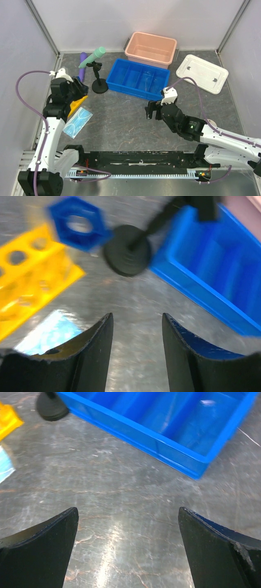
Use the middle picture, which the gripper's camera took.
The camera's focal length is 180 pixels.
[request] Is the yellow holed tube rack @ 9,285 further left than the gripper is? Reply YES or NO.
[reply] YES
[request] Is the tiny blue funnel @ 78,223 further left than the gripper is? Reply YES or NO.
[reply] YES
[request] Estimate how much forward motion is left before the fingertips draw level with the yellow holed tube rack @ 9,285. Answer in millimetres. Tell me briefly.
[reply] Approximately 63 mm.
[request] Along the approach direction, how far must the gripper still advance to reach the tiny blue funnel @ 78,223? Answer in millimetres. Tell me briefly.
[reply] Approx. 73 mm.
